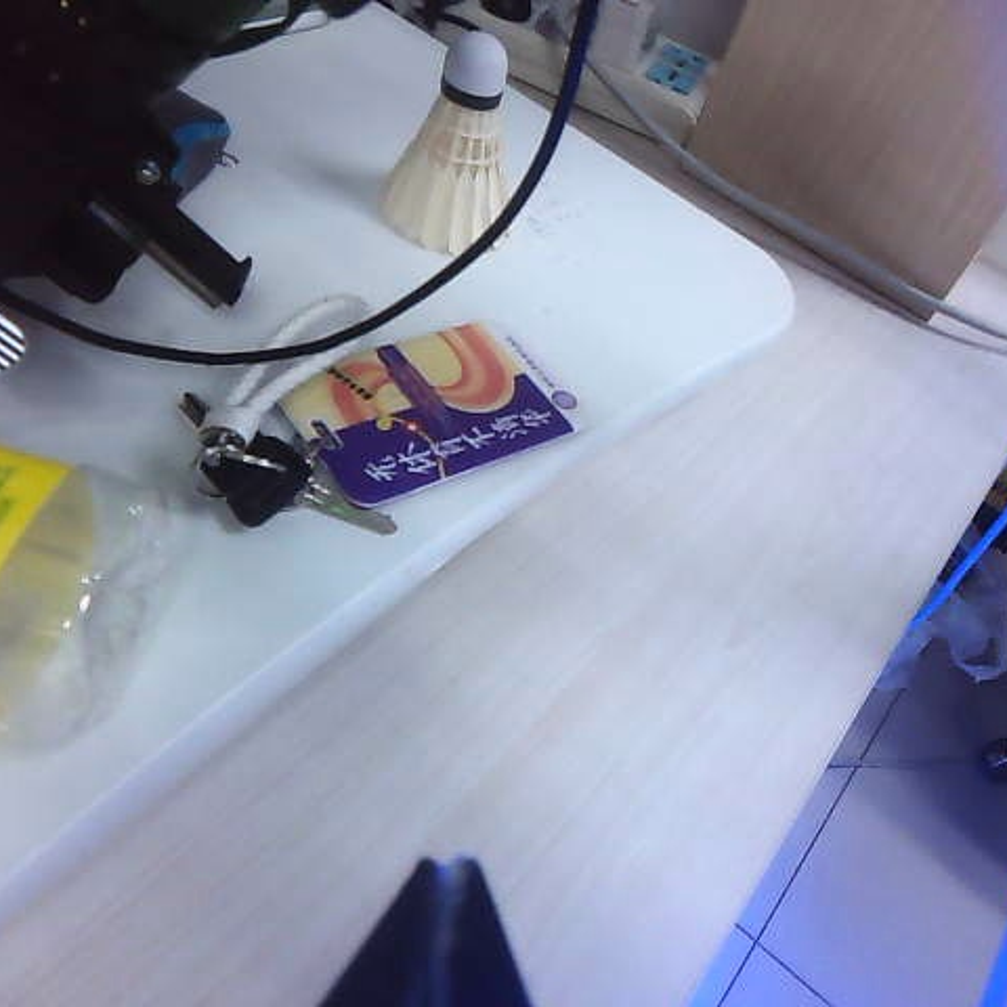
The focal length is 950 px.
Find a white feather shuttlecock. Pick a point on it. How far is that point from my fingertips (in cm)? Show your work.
Where the fingertips would meet: pixel (453, 887), depth ≈ 9.5 cm
White feather shuttlecock: pixel (447, 183), depth ≈ 41.0 cm
Ahead = object depth - fingertip depth = 41.0 - 9.5 = 31.5 cm
Right of the fingertips ≈ -3.3 cm
Down from the fingertips ≈ -17.7 cm
Total distance = sqrt(ahead^2 + right^2 + down^2) = sqrt(31.5^2 + (-3.3)^2 + (-17.7)^2) = 36.3 cm
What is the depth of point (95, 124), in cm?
26.0
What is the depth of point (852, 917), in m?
1.141
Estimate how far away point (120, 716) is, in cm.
25.5
